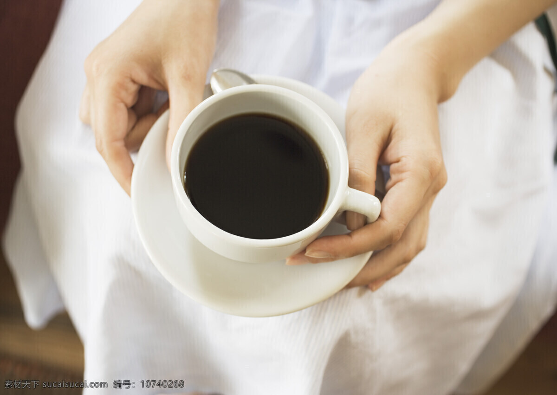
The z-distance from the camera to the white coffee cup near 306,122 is 29.6cm.
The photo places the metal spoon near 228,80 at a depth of 30.3cm.
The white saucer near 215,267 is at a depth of 29.6cm.
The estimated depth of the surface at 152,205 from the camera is 30.0cm.
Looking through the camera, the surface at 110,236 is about 33.2cm away.
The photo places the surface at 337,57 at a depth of 37.2cm.
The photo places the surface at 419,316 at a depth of 36.2cm.
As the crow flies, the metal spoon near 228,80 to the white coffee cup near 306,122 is 5.4cm.
